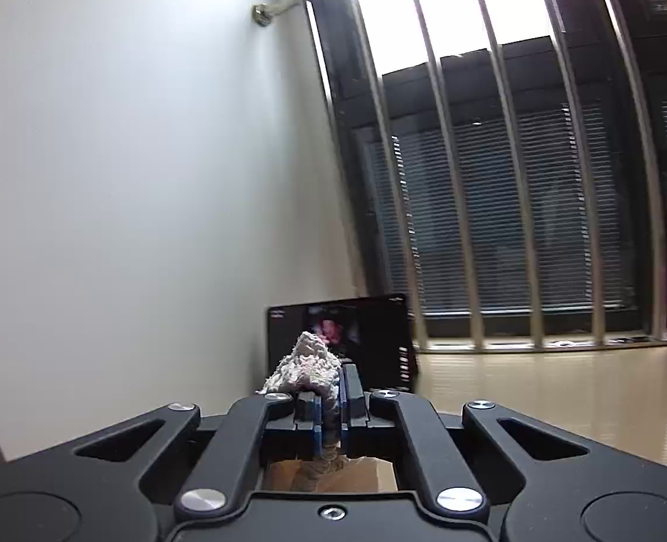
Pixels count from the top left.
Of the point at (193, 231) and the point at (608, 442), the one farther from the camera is the point at (193, 231).
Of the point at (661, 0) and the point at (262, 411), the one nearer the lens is the point at (262, 411).
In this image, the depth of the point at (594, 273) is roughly 71 centimetres.
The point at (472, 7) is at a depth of 74 centimetres.
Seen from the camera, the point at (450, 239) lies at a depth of 91 centimetres.
